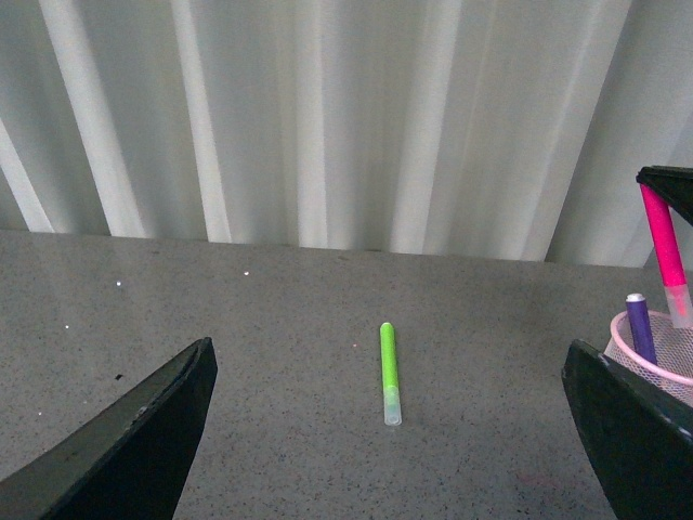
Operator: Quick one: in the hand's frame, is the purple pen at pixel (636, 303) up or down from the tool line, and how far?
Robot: 153 millimeters down.
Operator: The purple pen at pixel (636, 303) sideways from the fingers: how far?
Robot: 253 millimeters right.
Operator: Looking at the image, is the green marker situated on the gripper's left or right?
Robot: Right.
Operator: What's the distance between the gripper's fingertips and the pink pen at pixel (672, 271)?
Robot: Around 326 millimeters.
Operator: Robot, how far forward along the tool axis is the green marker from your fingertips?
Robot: Around 237 millimeters.
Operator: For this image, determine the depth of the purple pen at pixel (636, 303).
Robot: Around 386 millimeters.
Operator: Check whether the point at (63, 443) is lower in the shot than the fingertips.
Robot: Yes.
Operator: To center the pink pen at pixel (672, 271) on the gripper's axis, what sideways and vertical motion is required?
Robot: 239 millimeters right, 96 millimeters down.
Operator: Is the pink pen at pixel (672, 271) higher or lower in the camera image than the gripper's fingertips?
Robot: Higher.
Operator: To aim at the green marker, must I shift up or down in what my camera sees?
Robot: Down.
